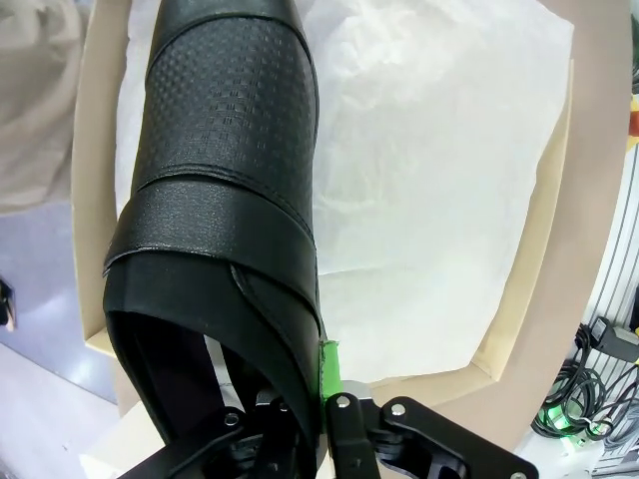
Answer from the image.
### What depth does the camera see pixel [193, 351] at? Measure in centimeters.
About 11.2 cm.

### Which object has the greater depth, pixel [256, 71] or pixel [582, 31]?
Pixel [582, 31].

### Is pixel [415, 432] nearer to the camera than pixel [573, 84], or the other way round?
Pixel [415, 432].

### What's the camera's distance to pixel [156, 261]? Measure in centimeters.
About 8.0 cm.

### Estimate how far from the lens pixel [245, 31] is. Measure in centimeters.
About 9.8 cm.

